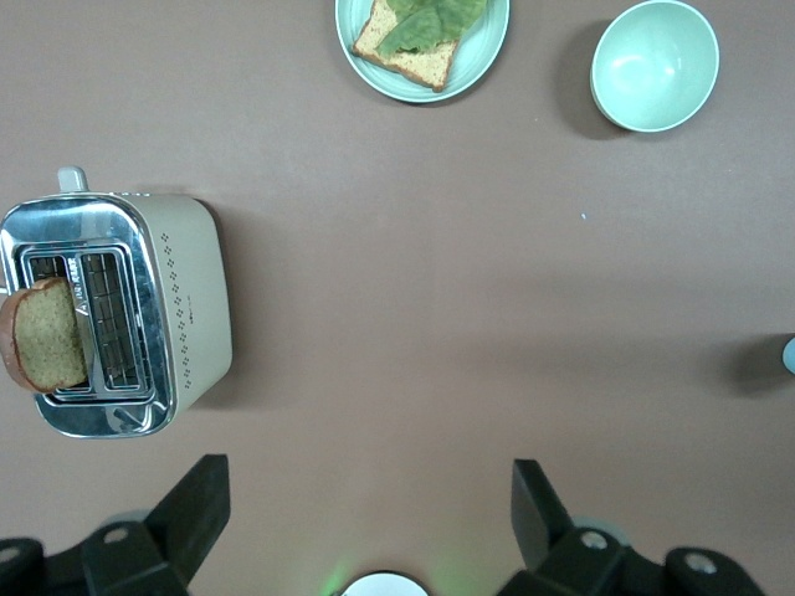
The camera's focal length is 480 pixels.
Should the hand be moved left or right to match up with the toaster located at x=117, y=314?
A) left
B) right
A
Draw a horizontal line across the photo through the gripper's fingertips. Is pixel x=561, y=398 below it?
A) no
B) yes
A
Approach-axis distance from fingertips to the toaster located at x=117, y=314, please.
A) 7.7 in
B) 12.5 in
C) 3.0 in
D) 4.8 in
B
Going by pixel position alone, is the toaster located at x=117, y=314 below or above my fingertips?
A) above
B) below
A
